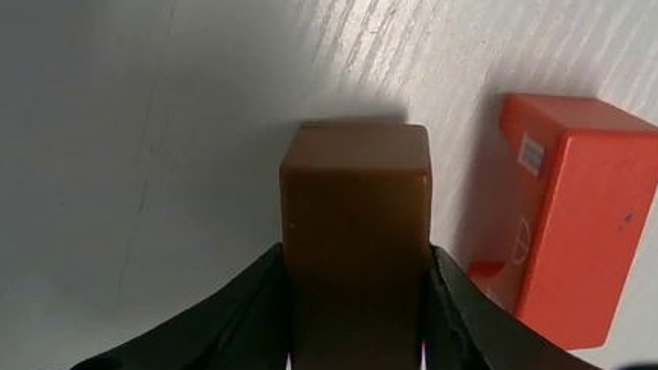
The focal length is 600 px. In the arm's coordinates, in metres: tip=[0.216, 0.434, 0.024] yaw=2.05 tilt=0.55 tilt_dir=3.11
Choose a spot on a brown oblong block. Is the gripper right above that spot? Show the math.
Brown oblong block: pixel (357, 180)
Where the gripper would land: (357, 256)
Offset right in the image ~ -0.005 m
Offset up in the image ~ 0.030 m
Image right, in the arm's axes = (cos(yaw), sin(yaw)) = (cos(2.05), sin(2.05)) = (-0.461, 0.887)
Image up, in the arm's axes = (-sin(yaw), cos(yaw)) = (-0.887, -0.461)
Move = offset right * image right + offset up * image up = -0.005 * (-0.461, 0.887) + 0.030 * (-0.887, -0.461) = (-0.024, -0.018) m
Goal = tip + move = (0.216, 0.434) + (-0.024, -0.018) = (0.192, 0.416) m
Length of the move = sqrt((-0.024)**2 + (-0.018)**2) = 0.030 m
Lined up (within 0.02 m)? 0.030 >= 0.02, so no
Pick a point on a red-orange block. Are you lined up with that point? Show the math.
Red-orange block: pixel (590, 159)
Where the gripper would land: (357, 256)
Offset right in the image ~ 0.047 m
Offset up in the image ~ 0.029 m
Image right, in the arm's axes = (cos(yaw), sin(yaw)) = (cos(2.05), sin(2.05)) = (-0.461, 0.887)
Image up, in the arm's axes = (-sin(yaw), cos(yaw)) = (-0.887, -0.461)
Move = offset right * image right + offset up * image up = 0.047 * (-0.461, 0.887) + 0.029 * (-0.887, -0.461) = (-0.047, 0.028) m
Goal = tip + move = (0.216, 0.434) + (-0.047, 0.028) = (0.169, 0.462) m
Length of the move = sqrt((-0.047)**2 + 0.028**2) = 0.055 m
Lined up (within 0.02 m)? 0.055 >= 0.02, so no
